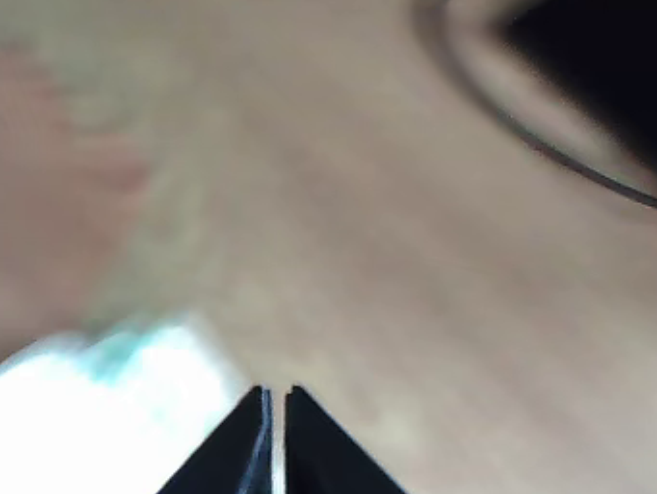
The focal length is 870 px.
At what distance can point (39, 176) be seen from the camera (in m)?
0.36

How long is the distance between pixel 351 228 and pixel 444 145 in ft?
0.18

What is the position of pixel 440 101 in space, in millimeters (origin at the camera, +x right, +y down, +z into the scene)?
(48, -63, 380)

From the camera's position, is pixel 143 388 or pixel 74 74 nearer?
pixel 143 388

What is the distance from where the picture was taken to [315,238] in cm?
35.1

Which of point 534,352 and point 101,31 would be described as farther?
point 101,31

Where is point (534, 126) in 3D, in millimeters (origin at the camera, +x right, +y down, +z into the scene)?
(87, -51, 376)

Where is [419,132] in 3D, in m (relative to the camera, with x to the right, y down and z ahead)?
(0.038, -0.049, 0.373)

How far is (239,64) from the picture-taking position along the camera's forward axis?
0.39 metres

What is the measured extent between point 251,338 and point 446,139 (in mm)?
120

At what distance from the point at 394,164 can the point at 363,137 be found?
18 mm

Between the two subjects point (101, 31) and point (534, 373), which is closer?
point (534, 373)

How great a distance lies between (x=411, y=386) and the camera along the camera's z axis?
32.6 centimetres

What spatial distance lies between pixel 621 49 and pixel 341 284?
162mm

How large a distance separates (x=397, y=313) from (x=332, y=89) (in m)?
0.11

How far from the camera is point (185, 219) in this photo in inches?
13.90

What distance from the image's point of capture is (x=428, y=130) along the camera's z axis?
37.4 cm

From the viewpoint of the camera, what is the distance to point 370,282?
0.34 metres

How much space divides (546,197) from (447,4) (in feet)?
0.34

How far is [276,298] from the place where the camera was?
339 millimetres

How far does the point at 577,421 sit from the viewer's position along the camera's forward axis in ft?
1.06
